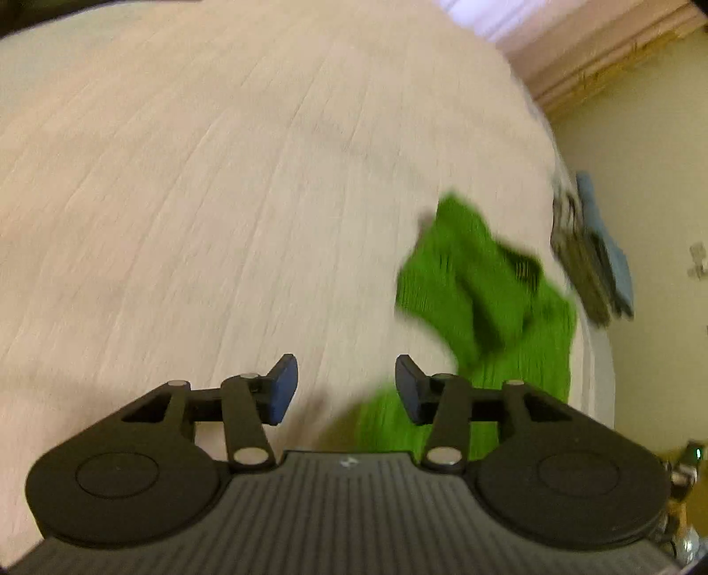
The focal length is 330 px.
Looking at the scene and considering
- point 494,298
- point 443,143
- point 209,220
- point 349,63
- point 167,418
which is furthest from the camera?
point 443,143

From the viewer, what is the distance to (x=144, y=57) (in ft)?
0.670

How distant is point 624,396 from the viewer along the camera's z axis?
3.629ft

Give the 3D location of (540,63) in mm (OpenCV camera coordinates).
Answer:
(1121, -1363, 1382)

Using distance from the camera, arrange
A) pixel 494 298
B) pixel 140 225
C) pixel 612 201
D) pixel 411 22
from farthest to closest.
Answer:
1. pixel 612 201
2. pixel 411 22
3. pixel 494 298
4. pixel 140 225

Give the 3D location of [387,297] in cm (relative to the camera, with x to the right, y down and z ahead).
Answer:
(2.9, 0.8, 28.6)

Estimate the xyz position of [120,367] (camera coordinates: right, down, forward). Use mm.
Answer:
(-137, 47, 151)

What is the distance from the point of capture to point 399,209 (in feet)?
1.093

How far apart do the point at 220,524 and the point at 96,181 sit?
9.08 inches

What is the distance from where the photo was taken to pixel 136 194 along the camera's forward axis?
0.182 metres

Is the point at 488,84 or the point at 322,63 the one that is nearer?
the point at 322,63

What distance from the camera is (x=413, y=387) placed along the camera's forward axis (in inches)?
4.31

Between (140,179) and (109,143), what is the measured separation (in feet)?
0.153

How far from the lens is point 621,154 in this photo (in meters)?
1.294

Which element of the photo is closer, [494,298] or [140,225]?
[140,225]

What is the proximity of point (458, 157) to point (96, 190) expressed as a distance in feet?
1.521

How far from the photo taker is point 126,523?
3.4 centimetres

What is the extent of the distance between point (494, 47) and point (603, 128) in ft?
3.656

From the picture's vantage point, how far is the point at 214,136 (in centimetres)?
23.1

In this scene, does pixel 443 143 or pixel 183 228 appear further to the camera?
pixel 443 143

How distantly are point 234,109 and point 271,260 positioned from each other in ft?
0.497

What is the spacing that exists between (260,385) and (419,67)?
1.998 ft

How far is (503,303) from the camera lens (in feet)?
1.024
